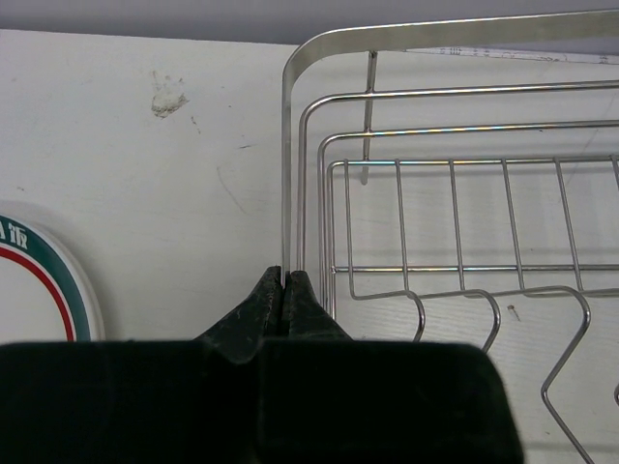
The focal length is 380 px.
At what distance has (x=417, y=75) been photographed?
260 millimetres

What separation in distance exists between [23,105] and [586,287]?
15.83 inches

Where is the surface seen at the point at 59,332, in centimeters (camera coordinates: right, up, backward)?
(-14.8, -5.9, -22.9)

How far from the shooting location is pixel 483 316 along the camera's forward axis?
222 mm

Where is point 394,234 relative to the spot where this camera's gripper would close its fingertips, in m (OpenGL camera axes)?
(0.063, 0.017, -0.088)

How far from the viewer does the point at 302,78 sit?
0.875 feet

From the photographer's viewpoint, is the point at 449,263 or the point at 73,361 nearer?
the point at 73,361

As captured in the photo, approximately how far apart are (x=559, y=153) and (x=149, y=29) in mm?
304

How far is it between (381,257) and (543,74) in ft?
0.544

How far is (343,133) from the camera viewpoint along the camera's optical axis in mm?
246

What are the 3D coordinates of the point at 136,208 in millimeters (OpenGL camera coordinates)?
(-112, 19, -257)

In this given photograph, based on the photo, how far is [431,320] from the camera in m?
0.224

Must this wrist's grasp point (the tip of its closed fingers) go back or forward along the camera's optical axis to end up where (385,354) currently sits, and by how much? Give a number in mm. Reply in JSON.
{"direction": "back", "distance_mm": 116}

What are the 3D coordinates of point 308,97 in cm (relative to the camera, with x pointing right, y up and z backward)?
(0.4, 9.6, -26.3)

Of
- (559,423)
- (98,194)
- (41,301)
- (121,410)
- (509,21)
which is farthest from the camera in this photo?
(98,194)

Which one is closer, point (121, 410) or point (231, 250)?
point (121, 410)

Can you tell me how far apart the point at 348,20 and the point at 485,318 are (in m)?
0.215

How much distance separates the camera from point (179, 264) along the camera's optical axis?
246 millimetres

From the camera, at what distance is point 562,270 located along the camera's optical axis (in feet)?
0.730

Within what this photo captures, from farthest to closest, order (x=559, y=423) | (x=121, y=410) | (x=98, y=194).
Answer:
(x=98, y=194), (x=559, y=423), (x=121, y=410)

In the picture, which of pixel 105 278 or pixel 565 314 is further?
pixel 105 278

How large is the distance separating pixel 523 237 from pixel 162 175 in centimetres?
23.6

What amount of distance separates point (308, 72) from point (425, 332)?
0.623 ft

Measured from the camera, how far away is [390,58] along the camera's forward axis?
10.42 inches

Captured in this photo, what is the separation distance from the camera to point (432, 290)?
22.8cm

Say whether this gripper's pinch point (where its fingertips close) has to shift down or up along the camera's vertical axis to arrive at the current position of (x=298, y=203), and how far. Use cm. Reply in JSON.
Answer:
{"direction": "up", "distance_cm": 3.7}

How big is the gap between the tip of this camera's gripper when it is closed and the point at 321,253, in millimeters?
90
